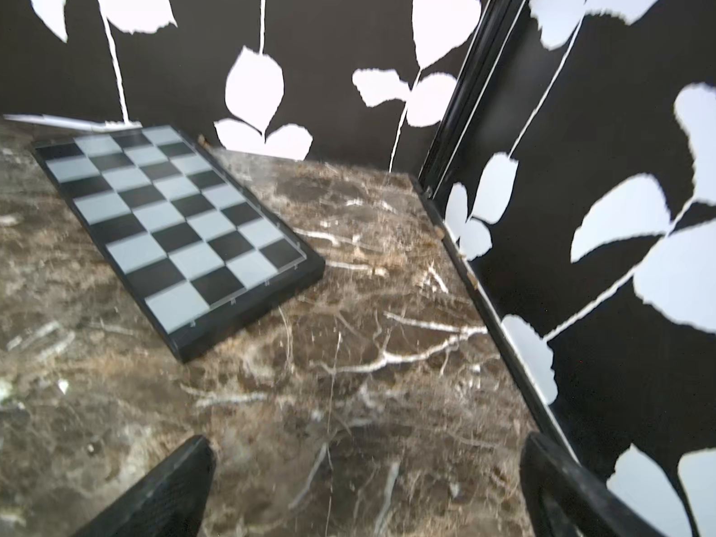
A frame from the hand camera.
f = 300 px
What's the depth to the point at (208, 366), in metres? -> Along the camera's viewing axis, the point at (208, 366) is 0.235 m out.
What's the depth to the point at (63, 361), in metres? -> Along the camera's viewing axis, the point at (63, 361) is 0.213 m out.
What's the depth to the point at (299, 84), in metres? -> Along the camera's viewing axis, the point at (299, 84) is 0.437 m out.
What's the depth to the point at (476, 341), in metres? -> Along the camera's viewing axis, the point at (476, 341) is 0.321 m out.
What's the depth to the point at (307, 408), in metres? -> Along the camera's viewing axis, the point at (307, 408) is 0.233 m out.
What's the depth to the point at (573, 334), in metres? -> Along the camera's viewing axis, the point at (573, 334) is 0.320 m out.
